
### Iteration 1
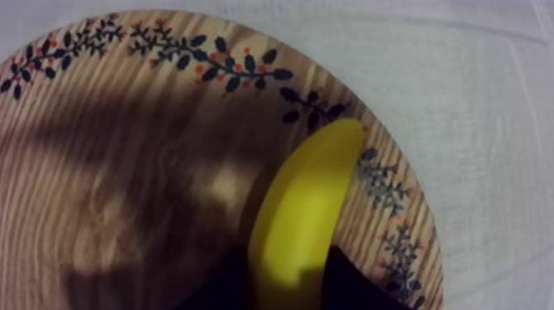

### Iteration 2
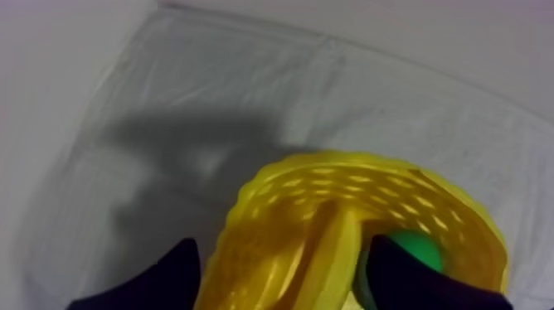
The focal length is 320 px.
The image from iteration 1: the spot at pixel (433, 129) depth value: 206 mm
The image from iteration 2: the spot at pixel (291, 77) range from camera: 333 mm
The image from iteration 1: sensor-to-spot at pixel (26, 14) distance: 160 mm
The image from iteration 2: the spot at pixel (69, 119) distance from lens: 328 mm
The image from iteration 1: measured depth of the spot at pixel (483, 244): 206 mm
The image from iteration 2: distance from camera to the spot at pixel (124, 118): 325 mm
